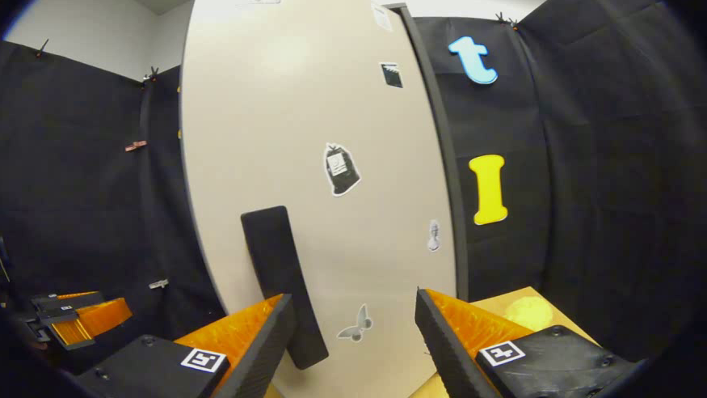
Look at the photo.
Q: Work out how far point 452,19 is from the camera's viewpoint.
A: 801 mm.
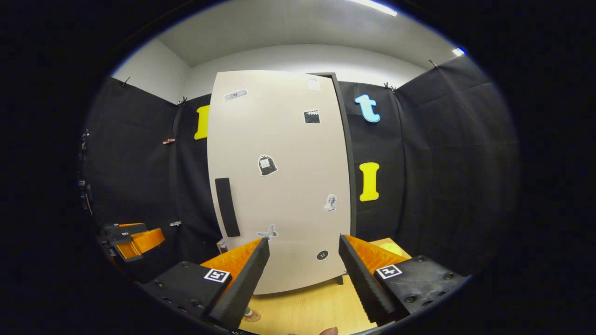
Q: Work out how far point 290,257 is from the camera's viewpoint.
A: 330 mm.
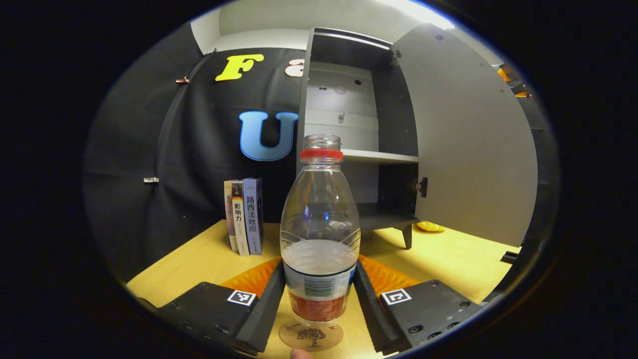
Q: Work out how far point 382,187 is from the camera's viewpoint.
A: 624 mm.
